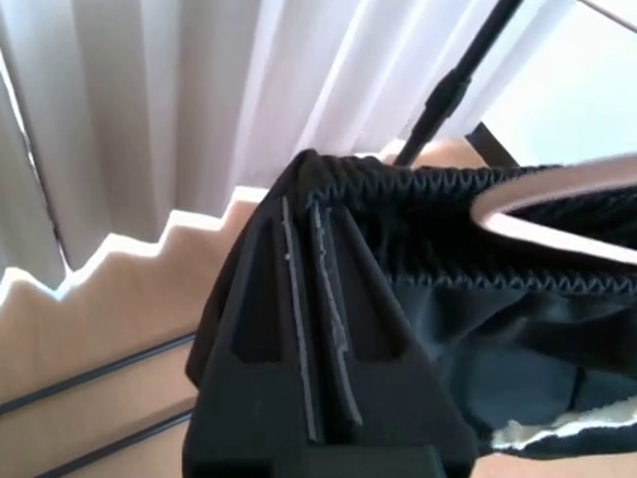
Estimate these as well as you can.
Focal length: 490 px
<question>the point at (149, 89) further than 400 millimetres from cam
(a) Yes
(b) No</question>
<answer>(a) Yes</answer>
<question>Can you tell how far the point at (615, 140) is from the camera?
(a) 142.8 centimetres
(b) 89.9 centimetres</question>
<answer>(a) 142.8 centimetres</answer>
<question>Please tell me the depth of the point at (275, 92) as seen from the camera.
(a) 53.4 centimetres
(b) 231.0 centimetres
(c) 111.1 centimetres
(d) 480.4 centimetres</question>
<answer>(c) 111.1 centimetres</answer>
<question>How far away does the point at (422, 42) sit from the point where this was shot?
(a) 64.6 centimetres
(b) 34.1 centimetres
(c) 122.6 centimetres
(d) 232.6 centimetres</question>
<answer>(c) 122.6 centimetres</answer>
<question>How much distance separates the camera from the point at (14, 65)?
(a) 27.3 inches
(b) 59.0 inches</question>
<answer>(a) 27.3 inches</answer>
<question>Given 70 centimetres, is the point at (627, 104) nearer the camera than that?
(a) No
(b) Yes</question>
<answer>(a) No</answer>
